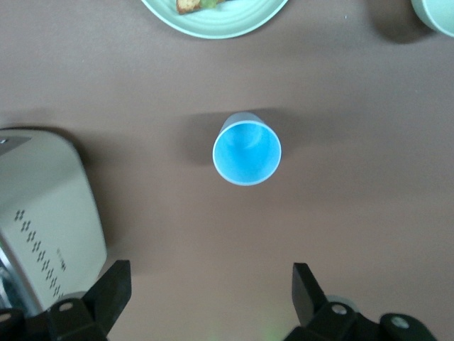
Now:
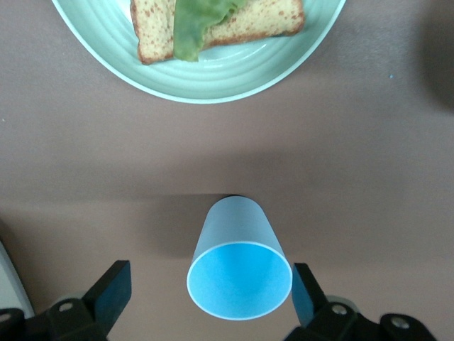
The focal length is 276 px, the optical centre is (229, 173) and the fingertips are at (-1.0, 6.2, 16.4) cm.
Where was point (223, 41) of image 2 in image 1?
out of view
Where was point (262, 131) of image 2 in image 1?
[258, 60]
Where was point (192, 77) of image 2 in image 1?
[211, 23]
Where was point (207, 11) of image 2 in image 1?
out of view
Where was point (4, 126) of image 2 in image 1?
[83, 65]
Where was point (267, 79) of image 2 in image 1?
[260, 19]
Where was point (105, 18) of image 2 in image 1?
out of view
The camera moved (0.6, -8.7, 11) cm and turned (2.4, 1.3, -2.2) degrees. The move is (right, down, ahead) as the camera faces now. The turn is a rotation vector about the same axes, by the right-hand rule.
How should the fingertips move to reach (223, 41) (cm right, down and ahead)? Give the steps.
Match in image 1: out of view, so can't triangulate
Depth ≈ 18.9 cm
Right of the camera = (x - centre x) * depth / focal length = (223 - 229) * 18.9 / 276 = -0.4 cm
Down from the camera = (y - centre y) * depth / focal length = (41 - 173) * 18.9 / 276 = -9.0 cm
From the fingertips = (right, down, depth) - fingertips = (-0.4, -9.0, 18.9) - (-1.0, 6.2, 16.4) = (0.6, -15.2, 2.5) cm
Is that point where the fingertips would close? no
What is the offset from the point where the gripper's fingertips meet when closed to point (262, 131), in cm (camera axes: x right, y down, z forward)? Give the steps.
Match in image 1: (258, 60)
Lens distortion: small
Without the rotation = (258, 60) rotated by (-2.4, -1.3, 2.2) degrees = (255, 75)
Parallax in y = 75 - 131 = -56 px
Pixels from centre = 75 - 173 = -98 px
Depth = (focal length * move down - pixels from centre * move ahead) / parallax = (276 * (-8.7) - (-98) * 11) / (-56) = (-2401.2 - (-1078)) / (-56) = -1323.2 / (-56) = 23.6 cm
Right of the camera = (x - centre x) * depth / focal length = (262 - 229) * 23.6 / 276 = 2.8 cm
Down from the camera = (y - centre y) * depth / focal length = (131 - 173) * 23.6 / 276 = -3.6 cm
From the fingertips = (right, down, depth) - fingertips = (2.8, -3.6, 23.6) - (-1.0, 6.2, 16.4) = (3.8, -9.8, 7.2) cm
Is that point where the fingertips would close? no
